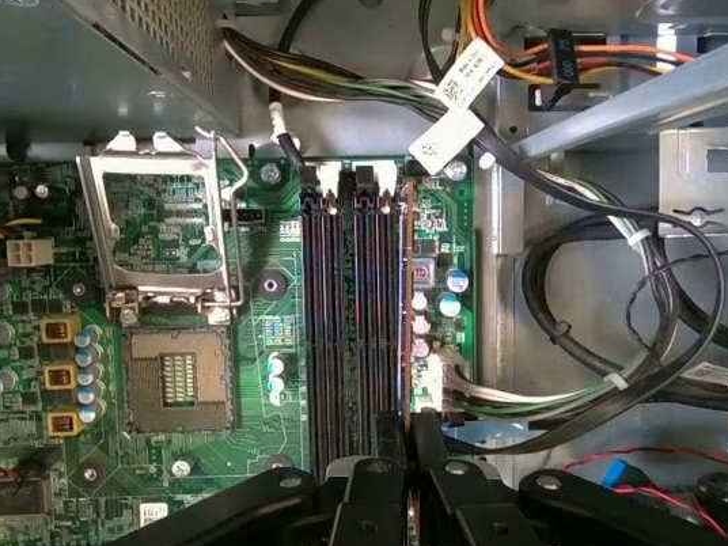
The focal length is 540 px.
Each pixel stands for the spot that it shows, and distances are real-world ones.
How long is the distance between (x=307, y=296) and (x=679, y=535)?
0.14 meters

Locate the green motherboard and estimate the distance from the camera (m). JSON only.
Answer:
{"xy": [258, 299], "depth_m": 0.212}

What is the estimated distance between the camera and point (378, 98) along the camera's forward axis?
19.8cm

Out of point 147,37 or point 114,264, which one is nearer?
point 147,37

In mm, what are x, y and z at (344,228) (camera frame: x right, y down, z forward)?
(-7, -17, 205)

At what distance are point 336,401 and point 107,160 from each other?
12.0cm

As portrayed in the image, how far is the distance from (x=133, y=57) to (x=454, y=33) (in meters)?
0.12

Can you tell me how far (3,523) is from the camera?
8.59 inches

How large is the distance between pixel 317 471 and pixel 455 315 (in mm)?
83

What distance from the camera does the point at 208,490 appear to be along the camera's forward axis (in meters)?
0.22

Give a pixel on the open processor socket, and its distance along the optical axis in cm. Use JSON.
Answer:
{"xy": [177, 374], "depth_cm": 21.3}

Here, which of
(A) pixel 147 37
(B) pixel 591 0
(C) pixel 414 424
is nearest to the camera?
(A) pixel 147 37

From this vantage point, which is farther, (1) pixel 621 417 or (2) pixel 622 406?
(1) pixel 621 417

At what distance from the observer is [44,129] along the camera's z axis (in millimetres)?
184

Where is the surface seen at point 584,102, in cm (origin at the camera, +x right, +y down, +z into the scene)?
(8.8, -6.8, 21.1)

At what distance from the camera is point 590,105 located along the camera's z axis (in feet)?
0.69

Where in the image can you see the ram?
(408, 313)

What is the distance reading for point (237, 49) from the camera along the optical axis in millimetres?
190

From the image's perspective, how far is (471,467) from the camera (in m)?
0.12

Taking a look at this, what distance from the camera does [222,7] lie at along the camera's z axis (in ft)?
0.62
